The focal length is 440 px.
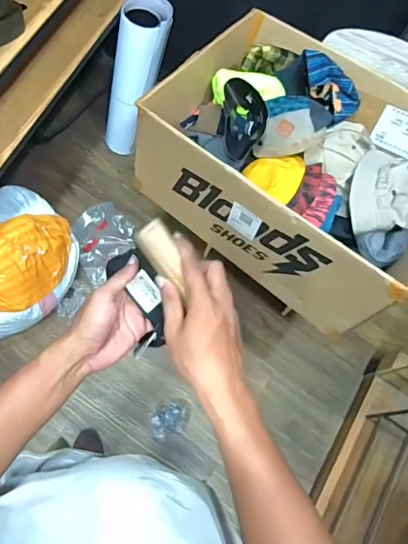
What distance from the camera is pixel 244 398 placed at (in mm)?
441

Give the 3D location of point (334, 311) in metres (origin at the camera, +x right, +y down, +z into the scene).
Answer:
(0.301, 0.089, 1.135)

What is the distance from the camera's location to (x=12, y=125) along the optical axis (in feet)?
3.485

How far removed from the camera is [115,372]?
1492 mm

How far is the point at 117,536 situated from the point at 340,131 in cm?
104.3

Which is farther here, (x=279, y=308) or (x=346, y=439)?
(x=279, y=308)

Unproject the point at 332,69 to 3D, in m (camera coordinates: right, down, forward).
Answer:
(0.311, -0.511, 1.137)

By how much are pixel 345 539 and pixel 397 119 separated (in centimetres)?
115.7

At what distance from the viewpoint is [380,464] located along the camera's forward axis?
4.700 feet

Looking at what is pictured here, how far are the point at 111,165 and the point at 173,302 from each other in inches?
56.74

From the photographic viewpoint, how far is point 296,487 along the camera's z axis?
42.3cm

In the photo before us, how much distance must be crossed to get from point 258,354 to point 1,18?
1306mm

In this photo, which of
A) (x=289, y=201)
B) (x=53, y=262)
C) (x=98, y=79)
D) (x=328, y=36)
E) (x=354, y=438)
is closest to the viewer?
(x=289, y=201)

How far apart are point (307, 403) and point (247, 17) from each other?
1219mm

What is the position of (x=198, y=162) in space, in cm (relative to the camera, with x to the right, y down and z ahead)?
(-2.0, -25.4, 100.8)

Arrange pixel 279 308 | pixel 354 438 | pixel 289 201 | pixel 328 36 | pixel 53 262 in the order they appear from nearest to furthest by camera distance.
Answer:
pixel 289 201 → pixel 328 36 → pixel 53 262 → pixel 354 438 → pixel 279 308

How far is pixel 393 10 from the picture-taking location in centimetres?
124.1

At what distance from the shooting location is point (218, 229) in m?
1.162

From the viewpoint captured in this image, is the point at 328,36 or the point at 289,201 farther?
the point at 328,36

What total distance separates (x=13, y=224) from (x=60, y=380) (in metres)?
0.930

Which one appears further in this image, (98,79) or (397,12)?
(98,79)

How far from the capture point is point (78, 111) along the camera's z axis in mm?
1890

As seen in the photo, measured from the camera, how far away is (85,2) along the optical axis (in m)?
1.270
